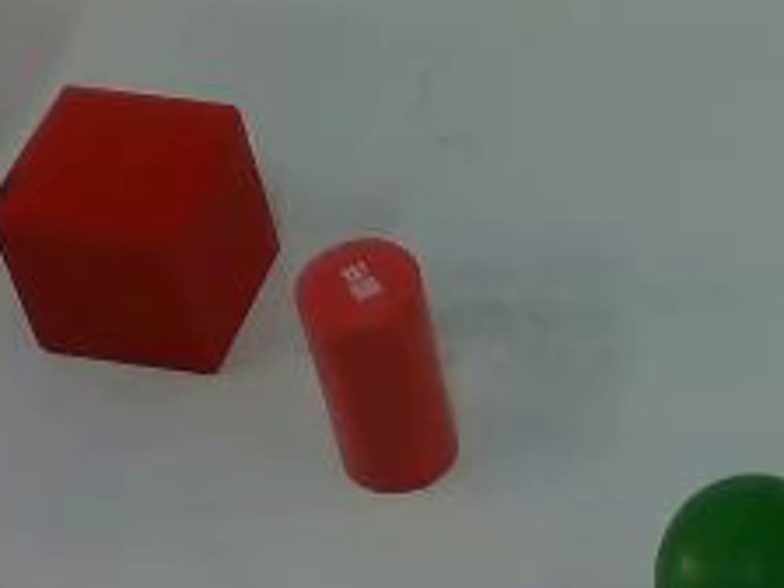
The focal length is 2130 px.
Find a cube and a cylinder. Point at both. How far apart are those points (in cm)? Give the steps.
Cube: pixel (131, 232), depth: about 50.8 cm
Cylinder: pixel (376, 362), depth: about 48.1 cm
Offset in the image plane: about 7.0 cm
Depth offset = 50.8 - 48.1 = 2.7 cm
Total distance = sqrt(offset in the image plane^2 + depth offset^2) = sqrt(7.0^2 + 2.7^2) = 7.5 cm
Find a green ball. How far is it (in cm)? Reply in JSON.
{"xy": [754, 575], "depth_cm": 45.3}
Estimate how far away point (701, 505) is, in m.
0.465
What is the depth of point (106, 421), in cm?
53.7
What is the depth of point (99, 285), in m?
0.526
